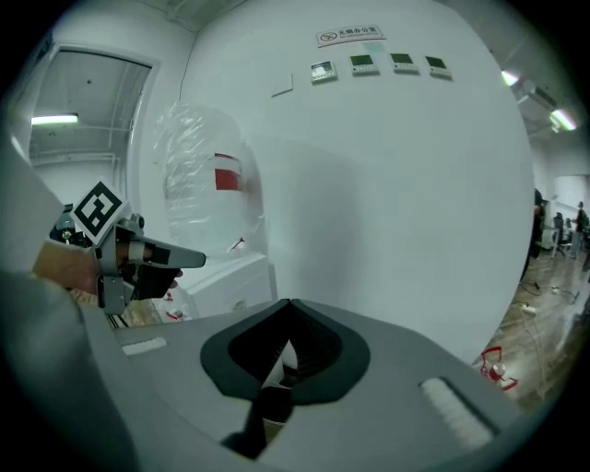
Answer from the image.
Q: Distance of the point at x=242, y=136 from the lens? (Unit: inches)
A: 17.3 in
Q: Let me know the depth of the point at x=380, y=131. (Unit: inches)
A: 10.9 in
Q: Tell me the distance from the viewpoint to the point at x=386, y=129. (Unit: inches)
A: 10.5 in
Q: Which has the larger depth value, the point at x=225, y=170 or the point at x=307, y=205?
A: The point at x=307, y=205
